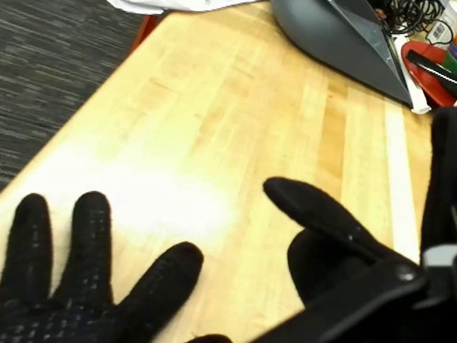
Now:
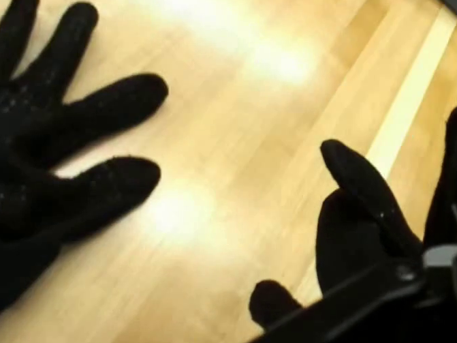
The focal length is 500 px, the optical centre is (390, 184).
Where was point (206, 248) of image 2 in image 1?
out of view
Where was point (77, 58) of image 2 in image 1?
[107, 253]
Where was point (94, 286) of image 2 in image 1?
out of view
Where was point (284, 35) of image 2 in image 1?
[274, 166]
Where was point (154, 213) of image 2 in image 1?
out of view
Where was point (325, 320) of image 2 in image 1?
on the gripper
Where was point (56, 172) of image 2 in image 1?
out of view
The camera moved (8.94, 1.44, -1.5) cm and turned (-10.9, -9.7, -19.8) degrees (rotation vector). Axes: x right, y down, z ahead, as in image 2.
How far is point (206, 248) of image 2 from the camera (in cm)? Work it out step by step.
Match in image 1: out of view, so can't triangulate
Estimated depth ≈ 32.2 cm
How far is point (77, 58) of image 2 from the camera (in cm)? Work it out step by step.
Match in image 1: (107, 253)
Lens distortion: small
Corrected for the turn = (107, 253) rotated by (10.9, 9.7, 19.8) degrees = (216, 78)
Shift in x = 216 − 77 = 139 px
Pixels from centre = 216 − 390 = -174 px
Depth = (focal length × move right − pixels from centre × move ahead) / shift = (500 × 8.94 − (-174) × (-1.5)) / 139 = (4470 − 261) / 139 = 4209 / 139 = 30.3 cm
